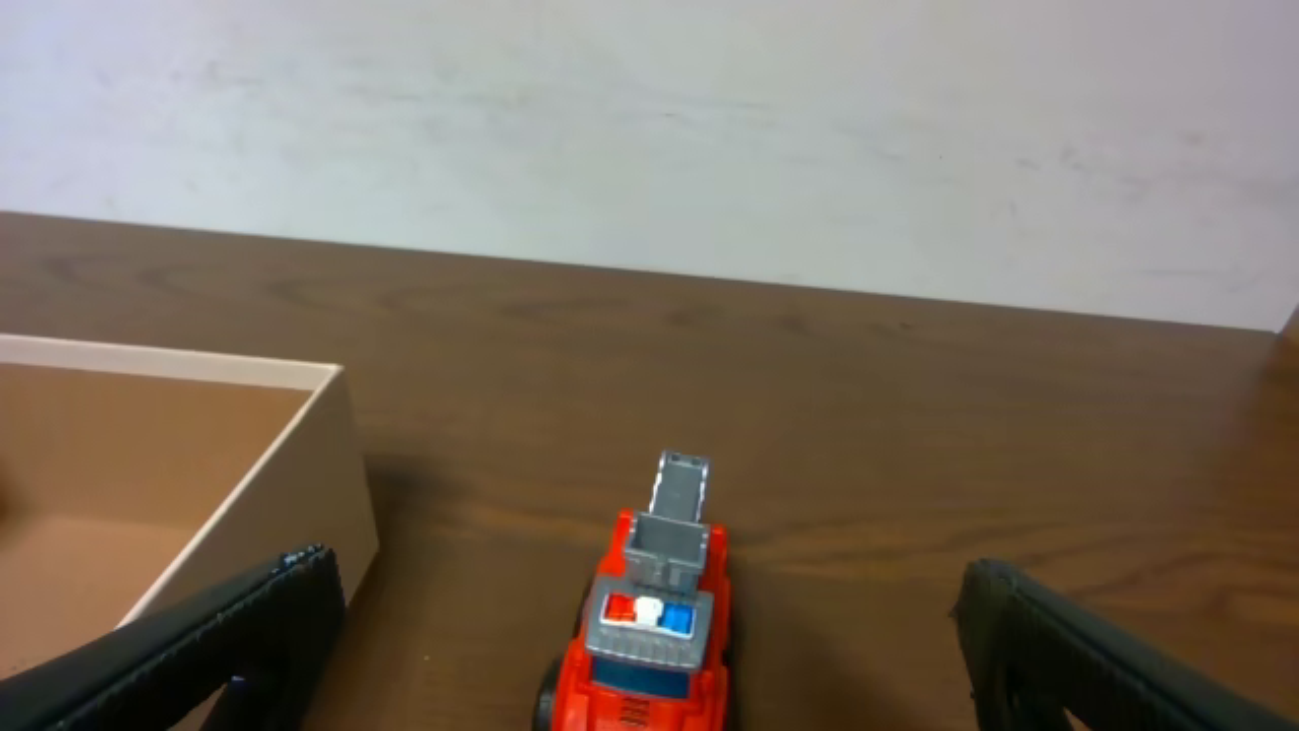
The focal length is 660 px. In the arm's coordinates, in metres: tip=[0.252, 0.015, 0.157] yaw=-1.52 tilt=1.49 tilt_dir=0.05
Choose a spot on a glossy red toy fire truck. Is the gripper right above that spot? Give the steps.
Glossy red toy fire truck: at (638, 677)
Going straight down, the gripper lands: below the image
Error right in the image: about 0.001 m
Error up in the image: about 0.069 m
Image right, in the arm's axes = (cos(yaw), sin(yaw)) = (cos(-1.52), sin(-1.52)) = (0.051, -0.999)
Image up, in the arm's axes = (-sin(yaw), cos(yaw)) = (0.999, 0.051)
Move = error right * image right + error up * image up = 0.001 * (0.051, -0.999) + 0.069 * (0.999, 0.051) = (0.069, 0.003) m
Goal = tip + move = (0.252, 0.015) + (0.069, 0.003) = (0.321, 0.018) m
Length of the move = sqrt(0.069^2 + 0.003^2) = 0.069 m
Lined up (within 0.02 m)? 0.069 >= 0.02, so no
